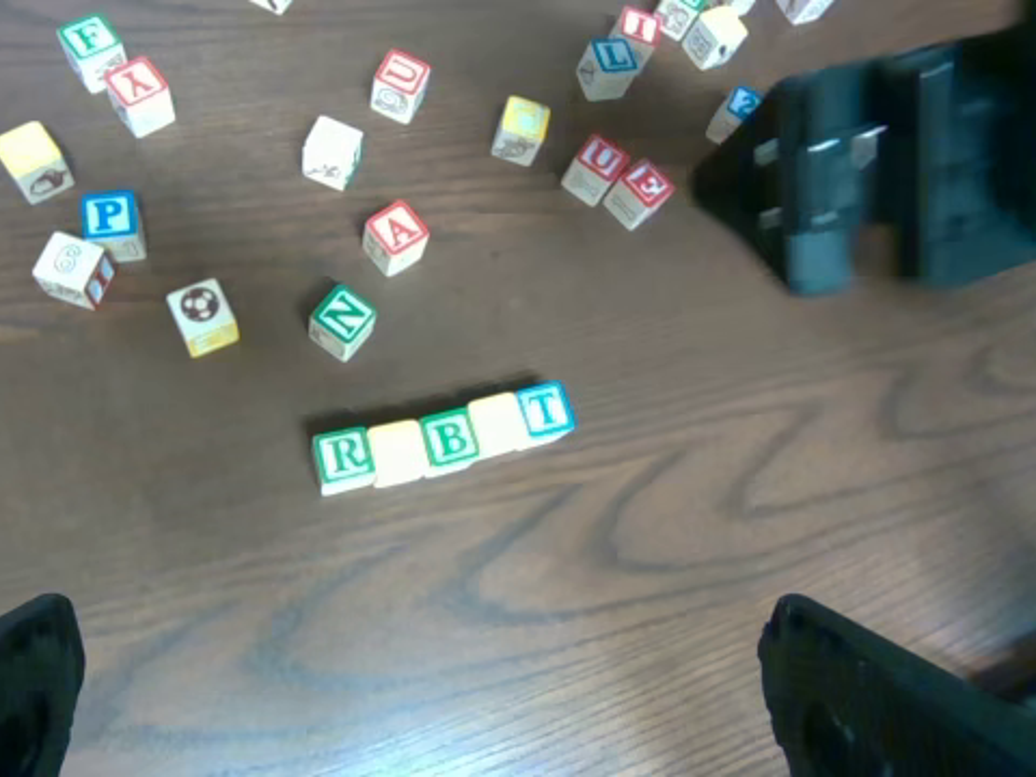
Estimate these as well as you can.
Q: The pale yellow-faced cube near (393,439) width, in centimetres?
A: 3 cm
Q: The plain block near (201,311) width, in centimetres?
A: 3 cm
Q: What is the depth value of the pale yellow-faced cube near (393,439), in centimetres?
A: 40 cm
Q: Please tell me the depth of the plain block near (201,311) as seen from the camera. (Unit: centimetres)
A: 40 cm
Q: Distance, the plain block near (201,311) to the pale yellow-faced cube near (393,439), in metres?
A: 0.13 m
